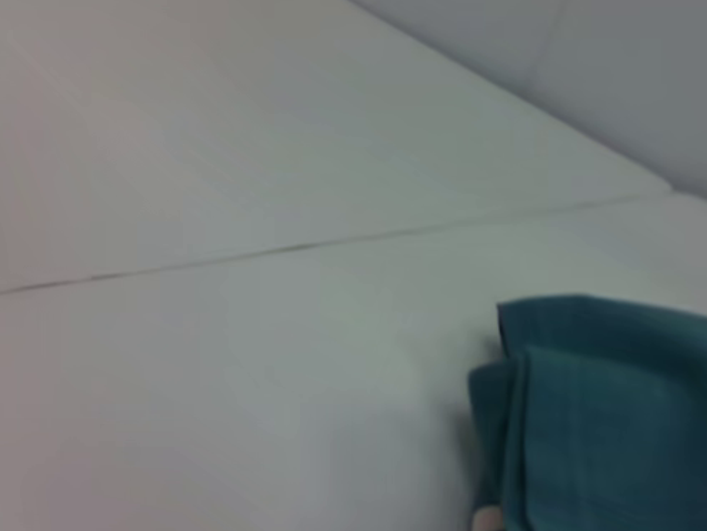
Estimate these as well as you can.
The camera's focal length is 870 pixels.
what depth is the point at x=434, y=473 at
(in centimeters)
31.8 cm
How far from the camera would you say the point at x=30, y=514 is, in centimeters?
24.7 cm
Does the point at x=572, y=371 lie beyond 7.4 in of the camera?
Yes
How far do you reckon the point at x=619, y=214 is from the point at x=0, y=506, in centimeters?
52.7 cm
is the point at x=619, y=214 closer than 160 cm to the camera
Yes
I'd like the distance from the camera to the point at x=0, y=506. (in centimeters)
24.6 cm
